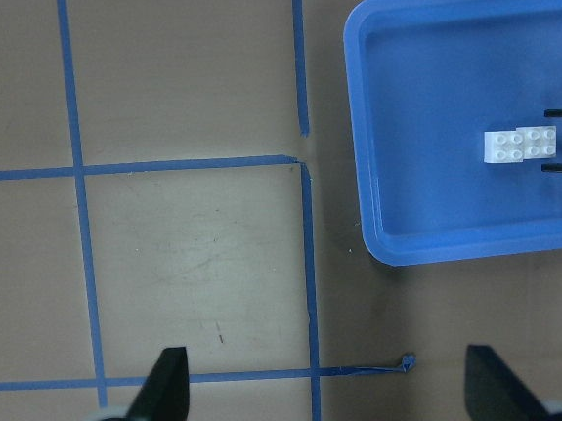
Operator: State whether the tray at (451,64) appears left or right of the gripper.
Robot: Right.
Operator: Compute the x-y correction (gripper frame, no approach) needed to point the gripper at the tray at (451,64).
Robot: Right by 147 mm and up by 149 mm.
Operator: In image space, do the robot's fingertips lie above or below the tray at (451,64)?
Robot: Below.
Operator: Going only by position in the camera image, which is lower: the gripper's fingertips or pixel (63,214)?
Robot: The gripper's fingertips.
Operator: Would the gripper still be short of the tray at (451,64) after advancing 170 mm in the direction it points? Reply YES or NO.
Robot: YES.
